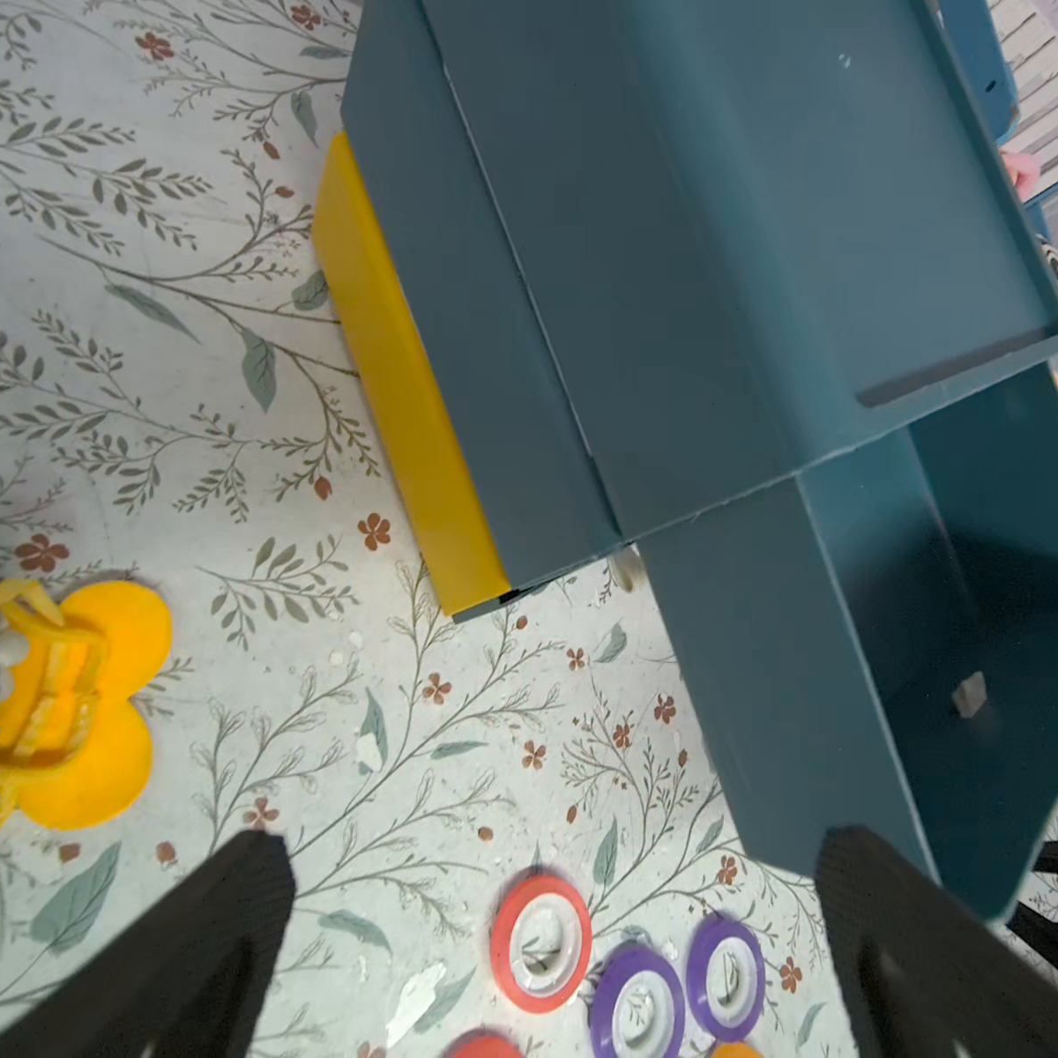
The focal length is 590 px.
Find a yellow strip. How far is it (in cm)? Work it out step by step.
Position in the image: (402, 391)
Edges: (324, 177), (478, 604)
Apparent size = sqrt((478 - 324)**2 + (604 - 177)**2) = 454 px
True size ~ 19.4 cm
Distance from the camera = focal length * true size / apparent size = 590 * 19.4 / 454 = 25.2 cm
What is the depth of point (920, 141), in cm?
19.5
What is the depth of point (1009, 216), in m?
0.222
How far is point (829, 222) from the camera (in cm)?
14.7
